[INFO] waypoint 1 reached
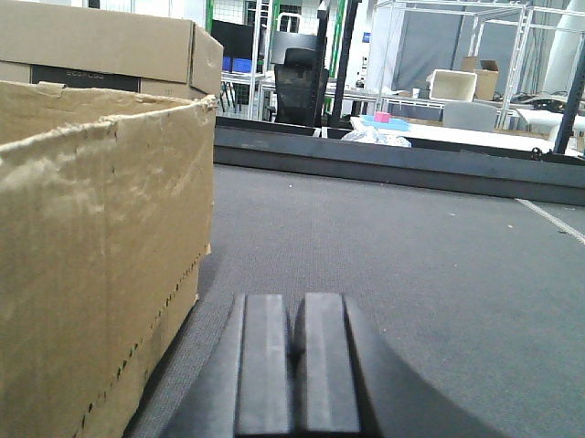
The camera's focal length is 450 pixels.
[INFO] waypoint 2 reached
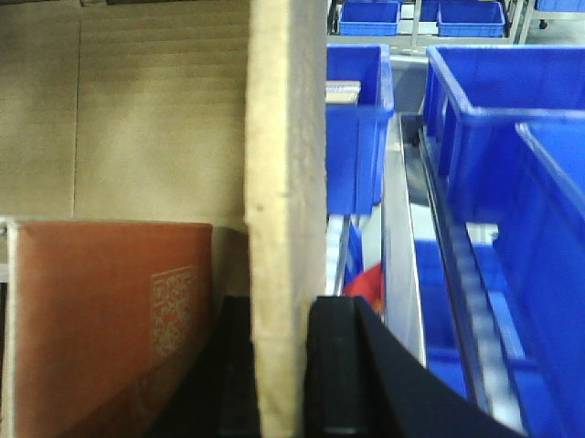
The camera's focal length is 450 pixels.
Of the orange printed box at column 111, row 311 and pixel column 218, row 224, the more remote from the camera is pixel column 218, row 224.
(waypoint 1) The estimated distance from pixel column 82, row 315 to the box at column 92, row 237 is 3.4 centimeters.
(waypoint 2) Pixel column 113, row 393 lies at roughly 13.8 centimeters from the camera.
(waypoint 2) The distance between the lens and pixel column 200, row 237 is 22.1 centimeters.
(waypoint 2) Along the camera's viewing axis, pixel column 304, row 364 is 8.2 centimeters out.
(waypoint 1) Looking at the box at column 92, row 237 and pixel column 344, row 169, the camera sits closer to the box at column 92, row 237.
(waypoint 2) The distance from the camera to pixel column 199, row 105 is 28.4 centimeters.
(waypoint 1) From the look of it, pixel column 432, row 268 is 60.4 centimeters from the camera.
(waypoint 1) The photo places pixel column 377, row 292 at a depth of 52.1 centimeters.
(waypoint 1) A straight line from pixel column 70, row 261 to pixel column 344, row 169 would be 87.2 centimeters long.
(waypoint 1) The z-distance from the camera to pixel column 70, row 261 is 18.2 centimeters.
